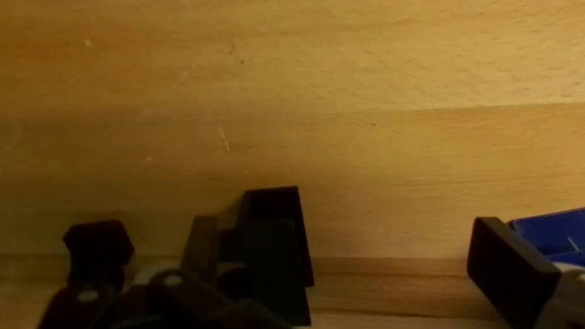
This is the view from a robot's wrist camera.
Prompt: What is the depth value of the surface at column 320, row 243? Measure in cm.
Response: About 29.0 cm.

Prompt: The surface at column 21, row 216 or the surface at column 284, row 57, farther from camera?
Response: The surface at column 21, row 216.

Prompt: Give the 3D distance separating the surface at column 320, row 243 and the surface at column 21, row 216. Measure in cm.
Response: About 19.8 cm.

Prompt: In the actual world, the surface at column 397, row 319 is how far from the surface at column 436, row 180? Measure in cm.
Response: About 10.8 cm.

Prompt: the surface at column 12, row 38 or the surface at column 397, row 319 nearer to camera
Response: The surface at column 12, row 38.

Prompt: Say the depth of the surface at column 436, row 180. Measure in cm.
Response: About 26.2 cm.

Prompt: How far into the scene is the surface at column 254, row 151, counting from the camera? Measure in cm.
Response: About 26.2 cm.

